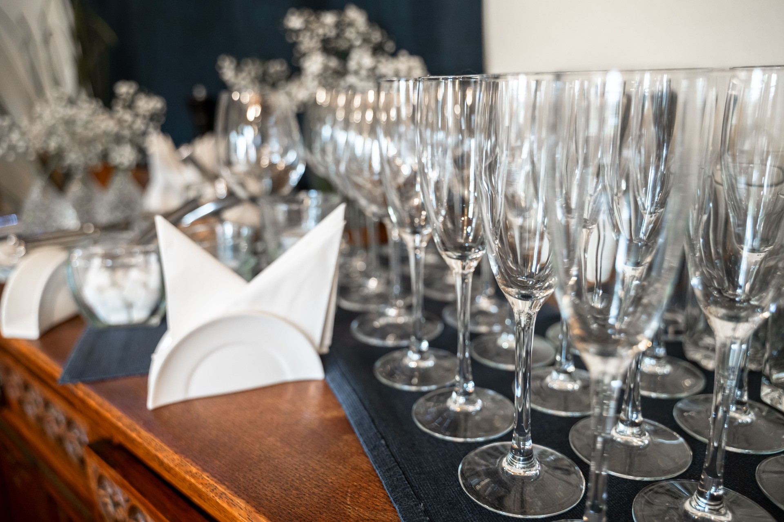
I'm wondering how far the blurred glass tumbler at (117,283) is from the wine glass at (520,285). (Unit: centimetres)
Approximately 35.0 centimetres.

Tell me how long the wine glass at (520,285) is, end to end. (Unit: centimetres)
Approximately 21.7 centimetres.

What's the depth to the wine glass at (520,285)? (Unit: centimetres)
Approximately 43.8 centimetres.

Would you mind estimating how wide the blurred glass tumbler at (117,283) is? (Unit: centimetres)
Approximately 8.0 centimetres.

How much is the width of the white napkin holder at (243,316)? (Unit: centimetres)
Approximately 13.4 centimetres.

please estimate depth for the white napkin holder at (243,316)
(Unit: centimetres)
Approximately 55.7 centimetres.

